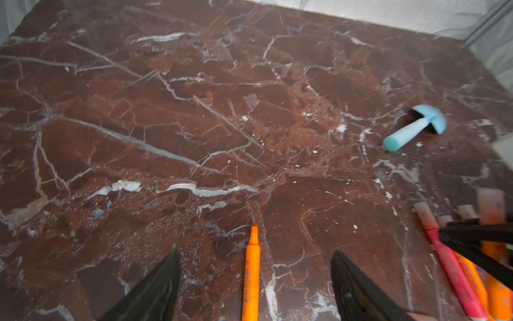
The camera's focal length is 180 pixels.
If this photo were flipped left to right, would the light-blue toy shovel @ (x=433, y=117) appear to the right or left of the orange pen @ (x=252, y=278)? left
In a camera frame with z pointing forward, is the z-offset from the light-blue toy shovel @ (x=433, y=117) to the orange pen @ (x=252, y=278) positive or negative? negative
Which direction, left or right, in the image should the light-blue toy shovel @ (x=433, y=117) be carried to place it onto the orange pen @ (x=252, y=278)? left
